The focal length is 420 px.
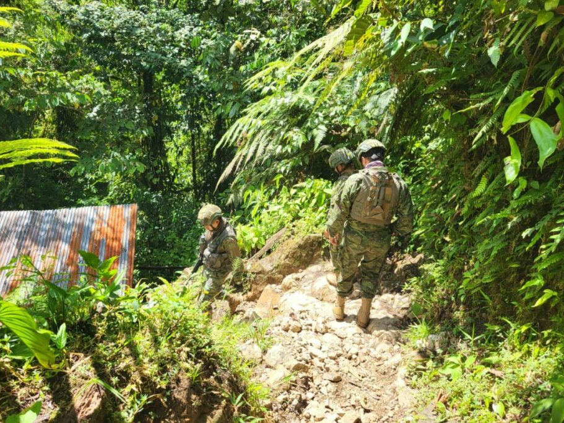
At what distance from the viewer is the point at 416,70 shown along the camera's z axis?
12.1ft

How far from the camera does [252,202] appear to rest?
780 cm

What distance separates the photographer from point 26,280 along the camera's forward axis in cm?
211

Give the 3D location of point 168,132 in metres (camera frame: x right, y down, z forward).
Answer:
(-2.97, -2.07, 10.78)

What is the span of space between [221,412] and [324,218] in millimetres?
4300

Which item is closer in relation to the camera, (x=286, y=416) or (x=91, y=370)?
(x=91, y=370)

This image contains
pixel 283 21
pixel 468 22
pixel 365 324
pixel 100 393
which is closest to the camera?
pixel 100 393

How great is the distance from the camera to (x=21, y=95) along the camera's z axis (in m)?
8.13

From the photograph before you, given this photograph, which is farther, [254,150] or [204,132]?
[204,132]

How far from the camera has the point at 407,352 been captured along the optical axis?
392cm

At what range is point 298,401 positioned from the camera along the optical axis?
3.27 meters

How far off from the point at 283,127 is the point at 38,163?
720 cm

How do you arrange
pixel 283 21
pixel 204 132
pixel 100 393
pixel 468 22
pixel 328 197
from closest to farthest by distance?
pixel 100 393
pixel 468 22
pixel 328 197
pixel 283 21
pixel 204 132

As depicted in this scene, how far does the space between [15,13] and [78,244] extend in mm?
5994

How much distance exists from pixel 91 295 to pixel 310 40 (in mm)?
7350

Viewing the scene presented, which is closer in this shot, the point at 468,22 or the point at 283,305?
the point at 468,22

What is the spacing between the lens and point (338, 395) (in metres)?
3.52

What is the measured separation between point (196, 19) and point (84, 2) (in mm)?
3521

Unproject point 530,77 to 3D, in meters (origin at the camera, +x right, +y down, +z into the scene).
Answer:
(1.83, -0.99, 3.10)

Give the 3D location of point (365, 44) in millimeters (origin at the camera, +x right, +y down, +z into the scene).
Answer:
(725, -1447, 3633)

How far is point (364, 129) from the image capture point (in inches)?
237

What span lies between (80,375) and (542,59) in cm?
343

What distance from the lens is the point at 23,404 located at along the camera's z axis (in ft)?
5.69
